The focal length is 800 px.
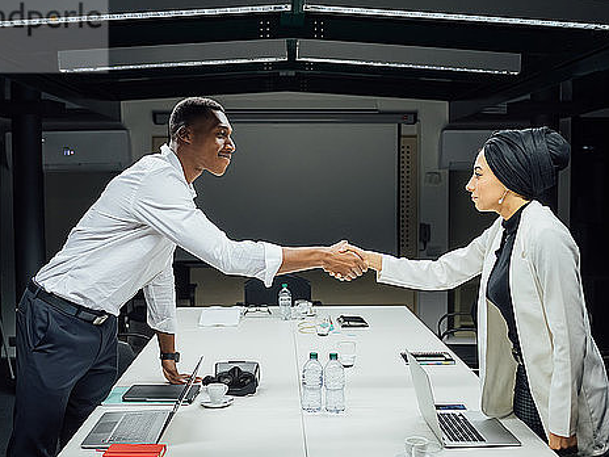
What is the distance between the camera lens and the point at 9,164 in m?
8.11

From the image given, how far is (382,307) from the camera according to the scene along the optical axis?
5.94 m

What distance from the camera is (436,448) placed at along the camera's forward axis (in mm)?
2355

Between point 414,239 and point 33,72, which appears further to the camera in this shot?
point 414,239

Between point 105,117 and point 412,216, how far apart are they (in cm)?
335

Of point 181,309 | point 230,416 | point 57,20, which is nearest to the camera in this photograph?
point 230,416

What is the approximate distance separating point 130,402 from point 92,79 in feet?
12.5

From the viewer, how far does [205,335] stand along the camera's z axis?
4723 mm

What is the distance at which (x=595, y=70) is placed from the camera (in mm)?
4465

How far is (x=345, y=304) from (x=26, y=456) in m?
5.71

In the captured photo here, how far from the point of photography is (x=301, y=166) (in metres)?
8.48

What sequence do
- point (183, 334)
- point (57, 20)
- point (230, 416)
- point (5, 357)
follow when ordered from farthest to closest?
point (5, 357) > point (183, 334) > point (57, 20) > point (230, 416)

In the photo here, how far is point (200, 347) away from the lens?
14.3 feet

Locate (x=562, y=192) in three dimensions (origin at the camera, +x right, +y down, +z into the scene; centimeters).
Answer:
(271, -38, 841)

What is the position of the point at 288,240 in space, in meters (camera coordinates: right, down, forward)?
(-0.18, 0.13, 8.55)

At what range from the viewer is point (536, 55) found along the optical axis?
5152 mm

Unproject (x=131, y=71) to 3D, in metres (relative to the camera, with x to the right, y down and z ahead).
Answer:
(-1.26, -1.15, 5.86)

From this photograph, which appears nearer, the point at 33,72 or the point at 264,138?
the point at 33,72

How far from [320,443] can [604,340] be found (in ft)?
21.2

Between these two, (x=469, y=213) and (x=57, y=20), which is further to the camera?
(x=469, y=213)

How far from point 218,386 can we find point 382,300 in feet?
18.7

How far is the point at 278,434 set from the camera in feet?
9.13

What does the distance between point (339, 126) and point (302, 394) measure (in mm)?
5537
